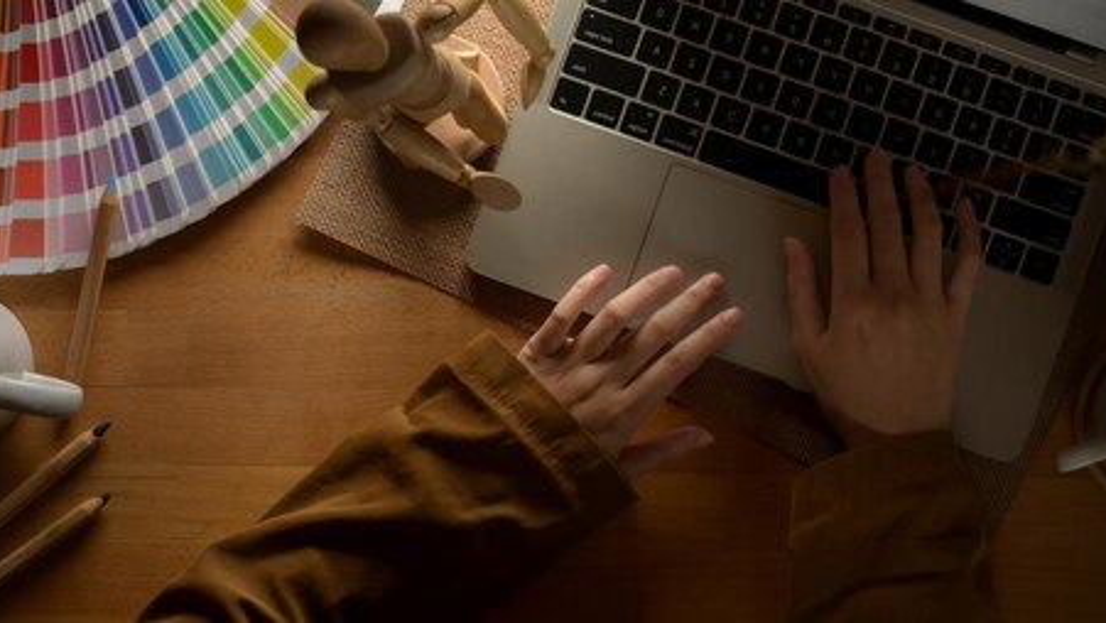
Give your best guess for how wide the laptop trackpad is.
0.129m
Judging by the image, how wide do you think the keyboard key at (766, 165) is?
0.090m
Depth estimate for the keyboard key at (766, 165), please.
0.774m
